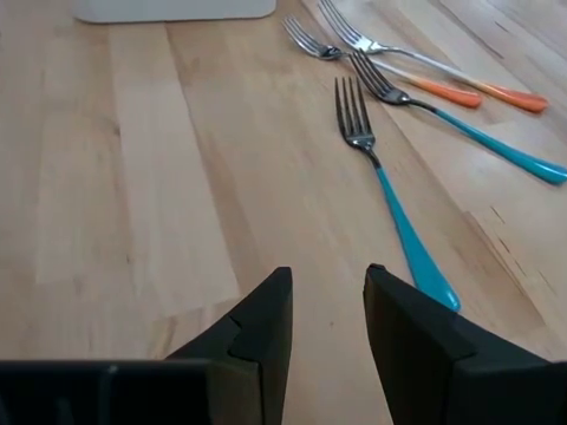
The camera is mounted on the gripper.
How much reach is still needed along the approach axis to get level with the orange-handled fork at (326, 52), in millimetres? A rough figure will do. 255 mm.
How much reach is still needed along the approach axis to get level with the teal-handled fork at (354, 129), in millimetres? A rough figure will do. 175 mm.
How much reach is still needed along the approach axis to get level with the blue-handled fork at (549, 171), in millimetres? A rough figure will do. 149 mm.
Relative to the claw's center line in the wrist camera, how far up or down is the teal-handled fork at (354, 129), in millimetres? A rough figure will do. Up by 18 mm.
gripper has to go left to reach the blue-handled fork at (549, 171)? No.
